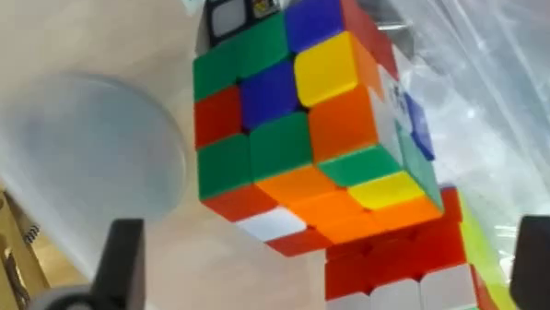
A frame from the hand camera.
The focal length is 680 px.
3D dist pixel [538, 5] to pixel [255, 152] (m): 0.101
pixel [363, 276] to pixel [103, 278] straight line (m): 0.147
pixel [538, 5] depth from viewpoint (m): 0.218
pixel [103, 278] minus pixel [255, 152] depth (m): -0.066
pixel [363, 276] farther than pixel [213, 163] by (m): 0.059
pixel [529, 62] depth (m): 0.229
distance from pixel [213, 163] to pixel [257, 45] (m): 0.039
